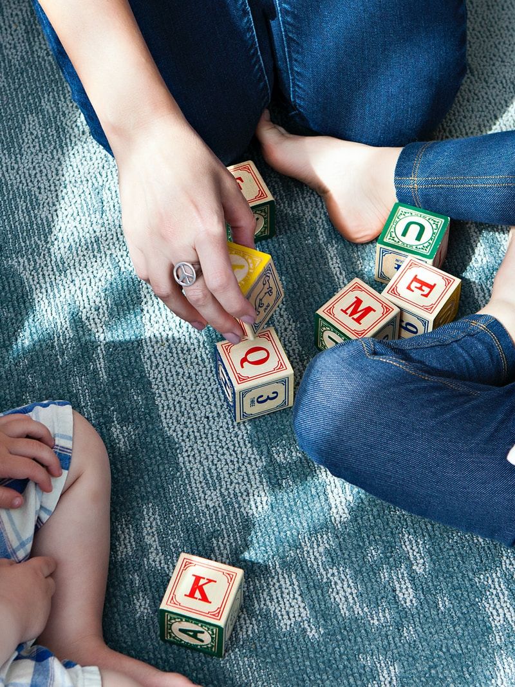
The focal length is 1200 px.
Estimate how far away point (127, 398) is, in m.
0.869
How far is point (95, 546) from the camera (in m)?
0.780
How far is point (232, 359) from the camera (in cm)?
82.7
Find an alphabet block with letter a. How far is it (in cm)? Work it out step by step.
Pixel: (201, 604)
Opposite edges: (191, 648), (212, 561)
Span in pixels = √((212 − 191)² + (648 − 561)²) = 89 px
Real span ≈ 5.6 cm
Depth = focal length × real span ÷ span in pixels = 1200 × 5.6 ÷ 89 = 75.5 cm
